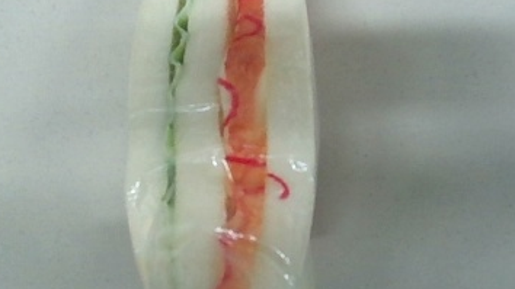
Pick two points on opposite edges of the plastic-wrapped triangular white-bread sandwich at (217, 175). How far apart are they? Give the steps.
True span ≈ 4.5 cm
Opposite edges: (127, 175), (314, 175)
Span in pixels = 314 - 127 = 187 px
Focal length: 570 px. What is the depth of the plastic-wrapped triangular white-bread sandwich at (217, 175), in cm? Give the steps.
Distance from the camera = focal length · true span / span in pixels = 570 · 4.5 / 187 = 13.7 cm
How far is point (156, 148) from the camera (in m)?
0.14
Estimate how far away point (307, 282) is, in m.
0.23
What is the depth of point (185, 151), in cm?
13.7
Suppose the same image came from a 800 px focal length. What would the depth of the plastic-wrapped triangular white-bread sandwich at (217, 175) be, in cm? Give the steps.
Distance from the camera = focal length · true span / span in pixels = 800 · 4.5 / 187 = 19.3 cm
